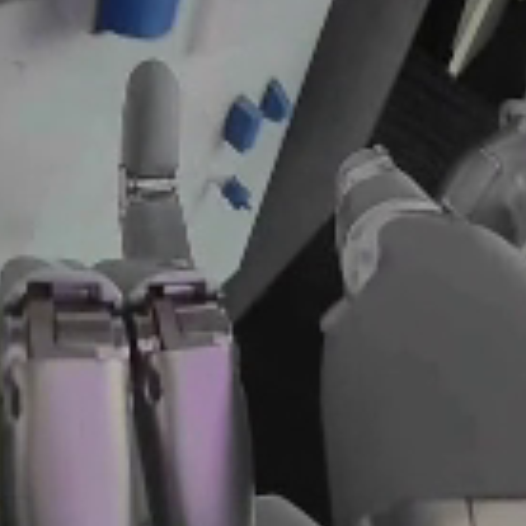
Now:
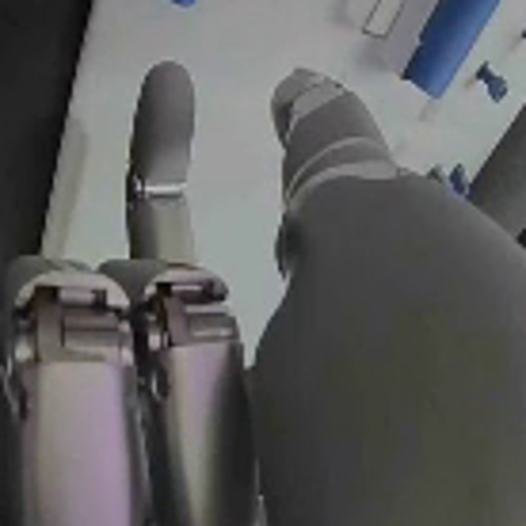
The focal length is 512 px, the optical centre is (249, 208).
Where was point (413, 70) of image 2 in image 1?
[112, 17]
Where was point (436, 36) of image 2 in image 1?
out of view
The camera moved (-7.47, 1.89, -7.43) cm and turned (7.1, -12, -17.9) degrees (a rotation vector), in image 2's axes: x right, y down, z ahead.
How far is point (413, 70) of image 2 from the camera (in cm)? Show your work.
In image 1: (112, 17)
Lens distortion: too large to triangulate
Estimated depth ~ 23.4 cm
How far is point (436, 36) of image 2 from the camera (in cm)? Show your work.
In image 1: out of view, so can't triangulate
Estimated depth ~ 22.4 cm
